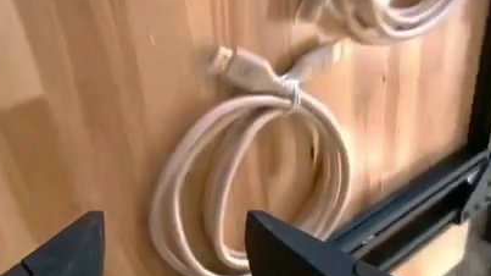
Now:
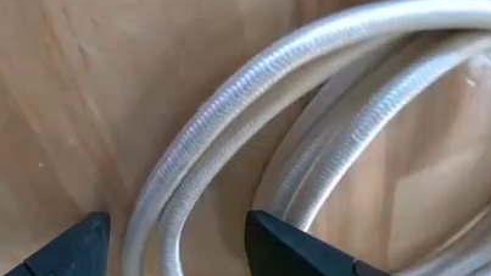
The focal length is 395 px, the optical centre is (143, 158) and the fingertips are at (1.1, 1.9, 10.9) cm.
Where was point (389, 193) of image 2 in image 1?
[264, 185]
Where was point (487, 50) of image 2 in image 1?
[278, 115]
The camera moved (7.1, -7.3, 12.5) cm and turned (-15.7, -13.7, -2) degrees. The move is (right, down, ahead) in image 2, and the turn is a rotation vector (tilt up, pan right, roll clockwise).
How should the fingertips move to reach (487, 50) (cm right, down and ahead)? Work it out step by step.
In image 1: (278, 115)
Lens distortion: small
Without the rotation = (278, 115) rotated by (15.7, 13.7, 2) degrees = (416, -7)
Parallax in x = 416 - 487 = -71 px
Pixels from centre = 416 - 143 = 273 px
Depth = (focal length * move right - pixels from centre * move ahead) / parallax = (395 * 7.1 - 273 * 12.5) / (-71) = (2804.5 - 3412.5) / (-71) = -608 / (-71) = 8.6 cm
Right of the camera = (x - centre x) * depth / focal length = (487 - 143) * 8.6 / 395 = 7.5 cm
Down from the camera = (y - centre y) * depth / focal length = (50 - 158) * 8.6 / 395 = -2.4 cm
Offset = (right, down, depth) - fingertips = (7.5, -2.4, 8.6) - (1.1, 1.9, 10.9) = (6.4, -4.3, -2.3) cm
Between the fingers? no
